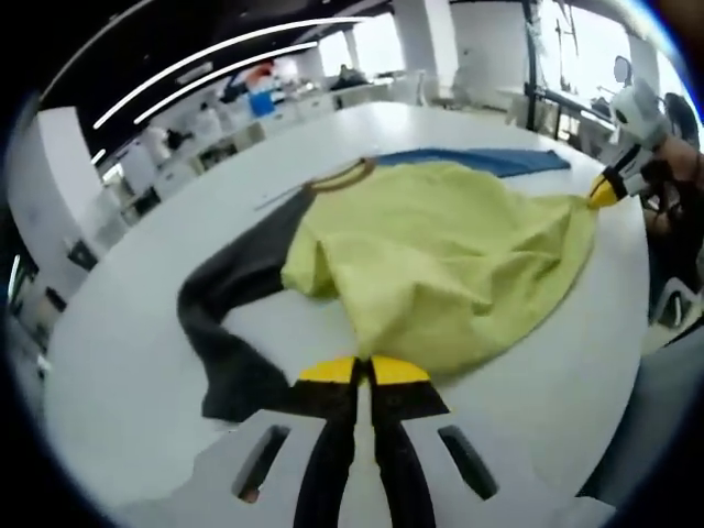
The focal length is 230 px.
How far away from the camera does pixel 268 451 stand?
4.7cm

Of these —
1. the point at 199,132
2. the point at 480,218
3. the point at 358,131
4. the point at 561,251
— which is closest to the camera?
the point at 561,251

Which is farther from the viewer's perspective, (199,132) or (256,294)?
(199,132)

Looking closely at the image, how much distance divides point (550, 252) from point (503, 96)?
2060 mm

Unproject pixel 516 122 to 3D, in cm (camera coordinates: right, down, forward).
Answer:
(135.2, -118.3, 142.9)

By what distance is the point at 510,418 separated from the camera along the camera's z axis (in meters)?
0.112

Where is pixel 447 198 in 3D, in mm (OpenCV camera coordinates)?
(116, -81, 290)

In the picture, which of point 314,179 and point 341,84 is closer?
point 314,179

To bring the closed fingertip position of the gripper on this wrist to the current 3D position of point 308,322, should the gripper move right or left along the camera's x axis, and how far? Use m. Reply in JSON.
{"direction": "left", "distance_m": 0.045}

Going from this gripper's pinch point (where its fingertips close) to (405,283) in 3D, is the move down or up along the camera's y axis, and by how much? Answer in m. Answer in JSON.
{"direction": "up", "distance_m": 0.037}

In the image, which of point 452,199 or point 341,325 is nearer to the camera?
point 341,325

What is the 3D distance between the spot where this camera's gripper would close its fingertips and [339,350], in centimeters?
6.5

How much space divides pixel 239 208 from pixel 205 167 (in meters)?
4.082

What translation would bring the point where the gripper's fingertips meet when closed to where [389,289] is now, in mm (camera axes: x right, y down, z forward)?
(20, -33, 9)

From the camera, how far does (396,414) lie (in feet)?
0.218

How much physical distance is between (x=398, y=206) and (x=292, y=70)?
6.137 m

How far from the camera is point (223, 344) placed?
7.50 inches

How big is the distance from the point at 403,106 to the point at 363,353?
97.6 centimetres

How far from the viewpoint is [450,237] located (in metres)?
0.242

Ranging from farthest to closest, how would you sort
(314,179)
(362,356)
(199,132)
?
1. (199,132)
2. (314,179)
3. (362,356)

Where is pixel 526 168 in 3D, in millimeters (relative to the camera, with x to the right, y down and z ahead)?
(305, -166, 326)

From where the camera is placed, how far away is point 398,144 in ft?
1.533

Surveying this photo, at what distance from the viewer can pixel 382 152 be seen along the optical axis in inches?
17.73

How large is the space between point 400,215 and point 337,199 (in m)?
0.106

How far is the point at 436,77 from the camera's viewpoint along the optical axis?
2850 mm

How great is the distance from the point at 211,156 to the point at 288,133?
11.999 feet

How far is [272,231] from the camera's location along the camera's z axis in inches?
12.38
